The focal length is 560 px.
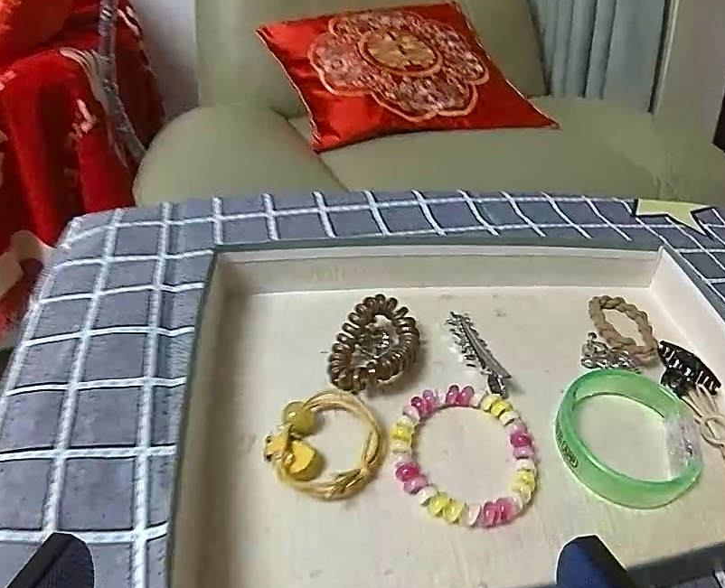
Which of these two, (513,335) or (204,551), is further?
(513,335)

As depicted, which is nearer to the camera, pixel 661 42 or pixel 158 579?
pixel 158 579

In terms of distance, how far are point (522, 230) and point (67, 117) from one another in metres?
0.643

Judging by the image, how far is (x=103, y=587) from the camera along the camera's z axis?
172 millimetres

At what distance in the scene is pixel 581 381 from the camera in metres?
0.253

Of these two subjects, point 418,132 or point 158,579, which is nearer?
point 158,579

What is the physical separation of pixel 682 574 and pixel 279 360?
20.9 cm

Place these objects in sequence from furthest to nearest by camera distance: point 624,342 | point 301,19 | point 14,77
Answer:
point 301,19, point 14,77, point 624,342

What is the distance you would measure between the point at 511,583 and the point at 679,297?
237mm

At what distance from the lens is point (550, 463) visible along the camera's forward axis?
0.226m

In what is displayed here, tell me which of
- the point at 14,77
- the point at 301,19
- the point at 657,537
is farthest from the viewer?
the point at 301,19

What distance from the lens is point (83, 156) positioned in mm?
717

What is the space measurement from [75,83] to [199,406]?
687 millimetres

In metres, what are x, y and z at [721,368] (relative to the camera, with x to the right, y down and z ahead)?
(0.216, 0.036, 0.283)

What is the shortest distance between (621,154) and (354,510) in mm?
838

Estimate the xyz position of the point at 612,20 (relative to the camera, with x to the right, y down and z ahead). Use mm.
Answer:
(563, -635, 1065)

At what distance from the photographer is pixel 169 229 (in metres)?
0.388

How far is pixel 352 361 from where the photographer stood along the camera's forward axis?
0.851 feet

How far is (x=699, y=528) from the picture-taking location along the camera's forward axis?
19.7cm

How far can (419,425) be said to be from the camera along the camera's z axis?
242mm

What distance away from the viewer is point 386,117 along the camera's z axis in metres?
0.837

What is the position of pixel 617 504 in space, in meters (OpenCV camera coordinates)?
(0.111, 0.086, 0.209)

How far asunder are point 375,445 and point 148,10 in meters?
1.526
